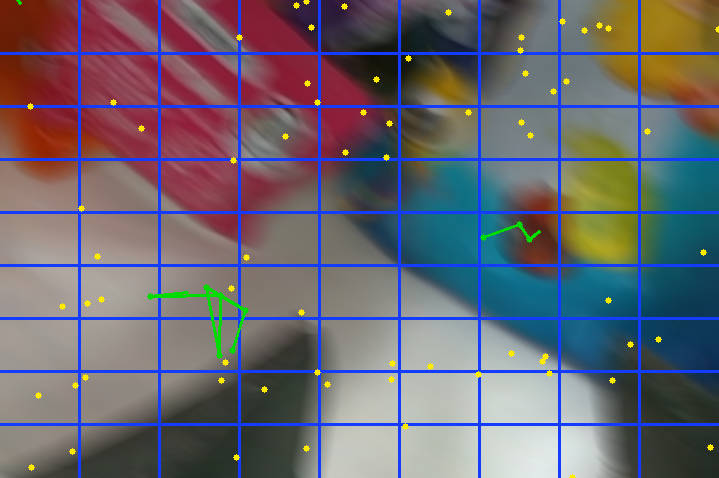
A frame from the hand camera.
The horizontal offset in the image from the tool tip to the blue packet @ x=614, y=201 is 4.6 cm to the right.
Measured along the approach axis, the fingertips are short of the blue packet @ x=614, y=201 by 8.7 cm.
